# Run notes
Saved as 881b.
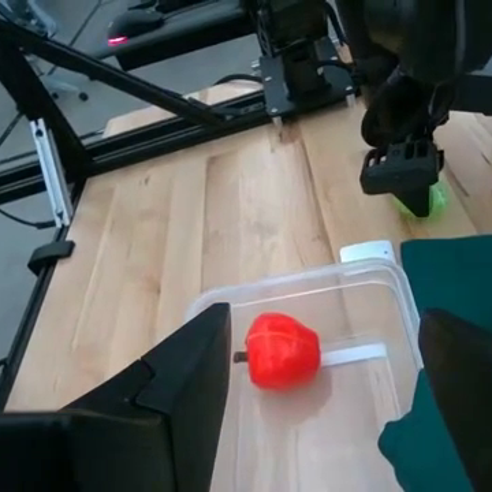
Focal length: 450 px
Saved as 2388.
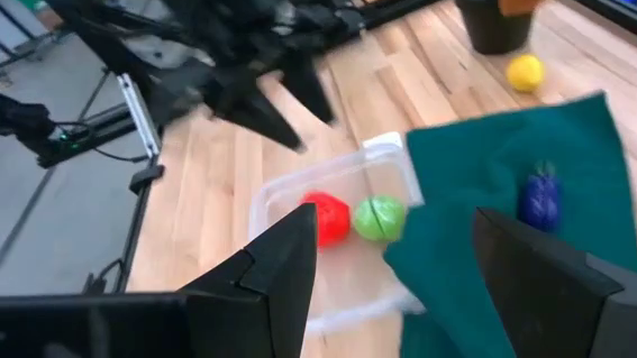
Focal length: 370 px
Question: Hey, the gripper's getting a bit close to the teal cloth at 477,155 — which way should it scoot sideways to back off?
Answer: Left

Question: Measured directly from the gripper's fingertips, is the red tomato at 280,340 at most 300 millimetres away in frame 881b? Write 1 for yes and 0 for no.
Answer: 1

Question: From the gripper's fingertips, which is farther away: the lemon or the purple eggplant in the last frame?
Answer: The lemon

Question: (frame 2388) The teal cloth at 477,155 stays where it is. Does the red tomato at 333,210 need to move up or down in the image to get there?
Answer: Up

